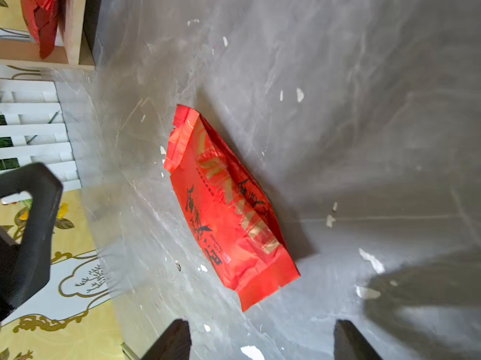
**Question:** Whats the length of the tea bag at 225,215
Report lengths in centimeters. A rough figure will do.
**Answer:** close to 10 cm

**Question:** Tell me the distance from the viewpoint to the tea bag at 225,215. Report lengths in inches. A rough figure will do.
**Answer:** Roughly 5 in from the viewpoint.

